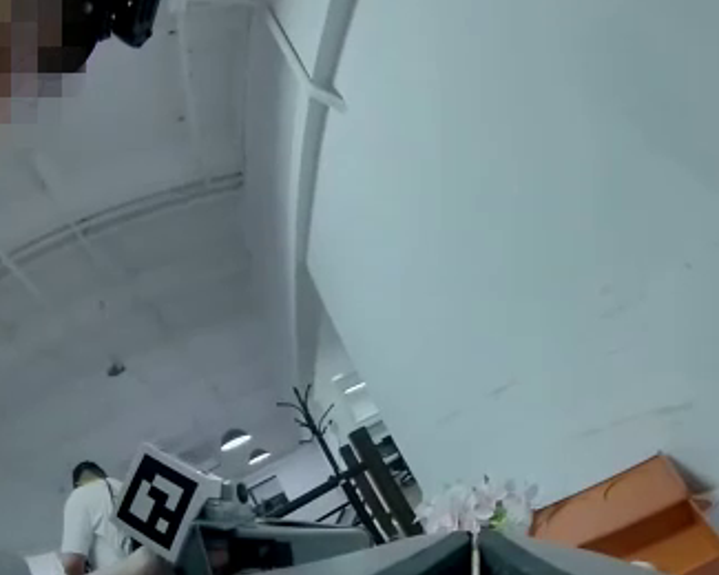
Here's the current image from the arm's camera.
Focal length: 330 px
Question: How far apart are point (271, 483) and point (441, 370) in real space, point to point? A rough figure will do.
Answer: 554 centimetres

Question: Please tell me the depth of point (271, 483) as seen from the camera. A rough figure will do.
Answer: 522 centimetres

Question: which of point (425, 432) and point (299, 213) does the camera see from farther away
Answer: point (299, 213)

